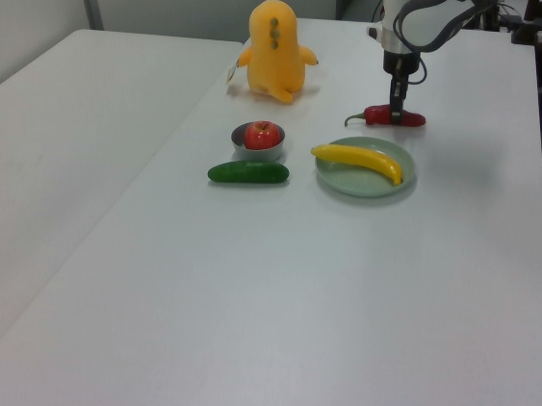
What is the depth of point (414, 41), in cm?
106.4
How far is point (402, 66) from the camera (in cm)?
122.2
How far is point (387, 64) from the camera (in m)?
1.240
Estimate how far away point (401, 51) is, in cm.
119.5
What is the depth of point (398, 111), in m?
1.275
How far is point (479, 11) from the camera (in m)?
0.983
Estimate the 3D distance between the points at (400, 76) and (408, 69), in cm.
2.1
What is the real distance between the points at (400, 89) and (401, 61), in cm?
6.5
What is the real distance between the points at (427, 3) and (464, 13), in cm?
6.6
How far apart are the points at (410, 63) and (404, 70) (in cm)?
1.9
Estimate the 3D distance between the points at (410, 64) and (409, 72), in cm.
1.8
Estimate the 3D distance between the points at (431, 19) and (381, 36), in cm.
20.5
